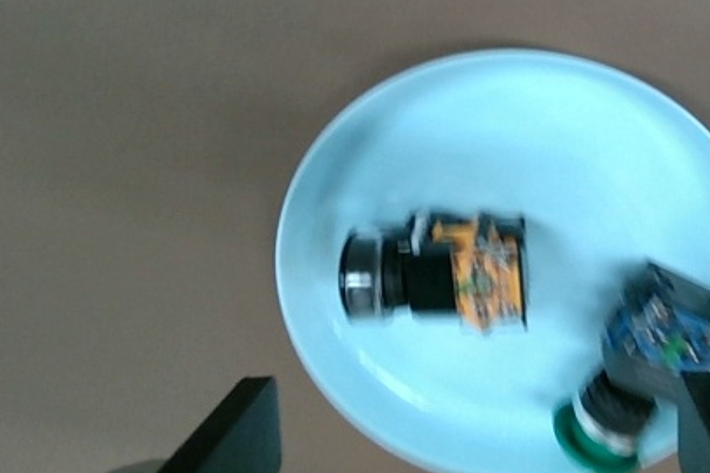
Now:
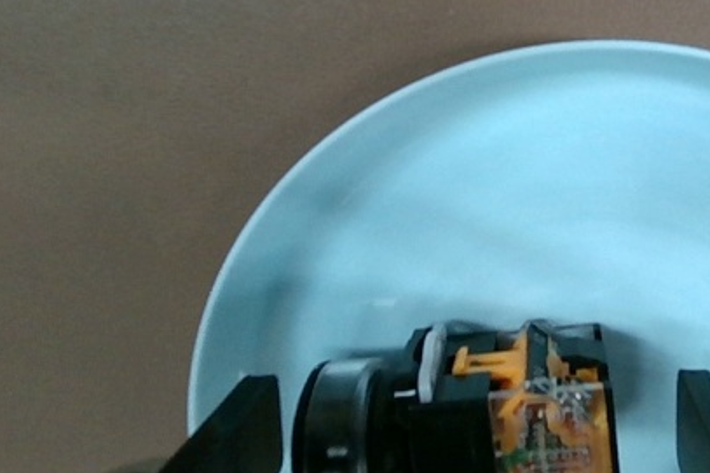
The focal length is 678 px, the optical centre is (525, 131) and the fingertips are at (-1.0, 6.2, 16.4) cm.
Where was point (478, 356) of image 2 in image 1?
[448, 229]
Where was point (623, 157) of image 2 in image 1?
[542, 117]
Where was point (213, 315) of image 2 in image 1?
[292, 195]
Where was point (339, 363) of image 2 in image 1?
[364, 229]
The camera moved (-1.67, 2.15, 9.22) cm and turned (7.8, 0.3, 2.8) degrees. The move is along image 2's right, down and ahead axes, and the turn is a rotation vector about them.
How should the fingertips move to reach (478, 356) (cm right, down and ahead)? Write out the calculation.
Match in image 1: (448, 229)
Lens distortion: small
With the camera's turn undone = (448, 229) rotated by (-7.8, -0.3, -2.8) degrees = (449, 330)
Disparity in x = 449 - 478 = -29 px
Pixels from centre = 449 - 525 = -76 px
Depth = (focal length × move right - pixels from centre × move ahead) / disparity = (678 × (-1.67) - (-76) × 9.22) / (-29) = (-1132.26 - (-700.72)) / (-29) = -431.54 / (-29) = 14.9 cm
Right of the camera = (x - centre x) × depth / focal length = (478 - 525) × 14.9 / 678 = -1.0 cm
Down from the camera = (y - centre y) × depth / focal length = (356 - 131) × 14.9 / 678 = 4.9 cm
From the fingertips = (right, down, depth) - fingertips = (-1.0, 4.9, 14.9) - (-1.0, 6.2, 16.4) = (0.0, -1.3, -1.5) cm
Would closing now pinch that exact spot? maybe
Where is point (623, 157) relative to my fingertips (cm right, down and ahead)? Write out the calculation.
Match in image 1: (542, 117)
Lens distortion: small
With the camera's turn undone = (542, 117) rotated by (-7.8, -0.3, -2.8) degrees = (540, 209)
Disparity in x = 540 - 623 = -83 px
Pixels from centre = 540 - 525 = 15 px
Depth = (focal length × move right - pixels from centre × move ahead) / disparity = (678 × (-1.67) - 15 × 9.22) / (-83) = (-1132.26 - 138.3) / (-83) = -1270.56 / (-83) = 15.3 cm
Right of the camera = (x - centre x) × depth / focal length = (623 - 525) × 15.3 / 678 = 2.2 cm
Down from the camera = (y - centre y) × depth / focal length = (157 - 131) × 15.3 / 678 = 0.6 cm
From the fingertips = (right, down, depth) - fingertips = (2.2, 0.6, 15.3) - (-1.0, 6.2, 16.4) = (3.2, -5.6, -1.1) cm
Would closing now pinch that exact spot? no
